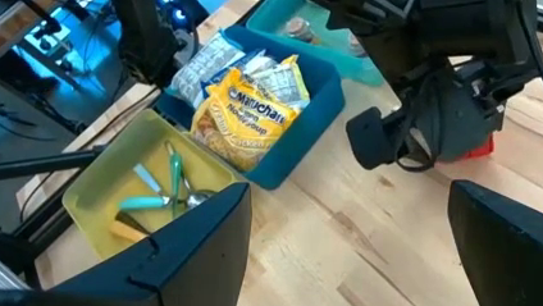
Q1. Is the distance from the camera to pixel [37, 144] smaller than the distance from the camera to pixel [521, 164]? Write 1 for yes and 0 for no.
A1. 0

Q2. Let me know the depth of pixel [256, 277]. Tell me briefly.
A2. About 50.8 cm from the camera.

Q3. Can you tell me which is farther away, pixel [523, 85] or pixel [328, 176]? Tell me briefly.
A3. pixel [328, 176]

